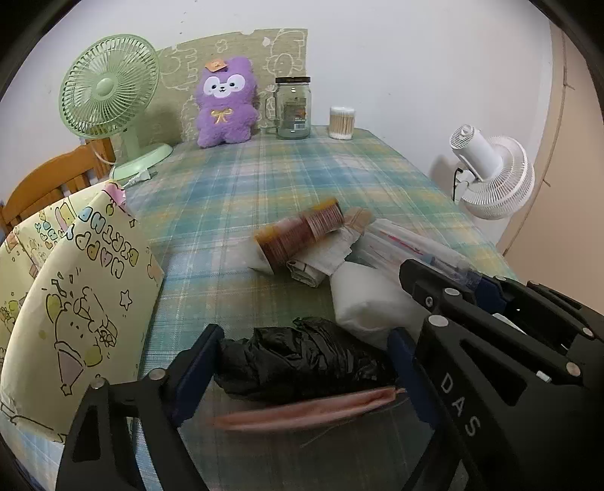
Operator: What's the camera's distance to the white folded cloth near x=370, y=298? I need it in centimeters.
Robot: 11.2
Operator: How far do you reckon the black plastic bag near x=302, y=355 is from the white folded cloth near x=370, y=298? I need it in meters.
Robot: 0.043
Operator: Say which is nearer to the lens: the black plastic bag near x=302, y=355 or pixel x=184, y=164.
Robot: black plastic bag near x=302, y=355
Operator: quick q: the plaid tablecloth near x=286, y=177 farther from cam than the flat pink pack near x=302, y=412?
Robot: yes
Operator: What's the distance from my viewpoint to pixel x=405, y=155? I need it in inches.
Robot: 24.3
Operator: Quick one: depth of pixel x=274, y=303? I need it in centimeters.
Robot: 16.5
